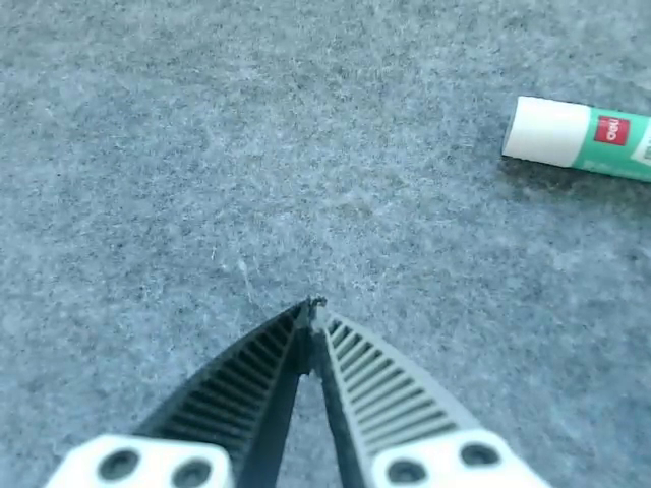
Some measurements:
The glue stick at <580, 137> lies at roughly sixteen centimetres from the camera.
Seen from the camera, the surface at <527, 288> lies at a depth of fifteen centimetres.
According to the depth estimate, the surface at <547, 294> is fifteen centimetres from the camera.
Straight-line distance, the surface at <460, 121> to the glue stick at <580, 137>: four centimetres.
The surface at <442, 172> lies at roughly seventeen centimetres from the camera.
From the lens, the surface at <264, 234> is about seventeen centimetres away.
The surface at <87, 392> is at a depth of sixteen centimetres.
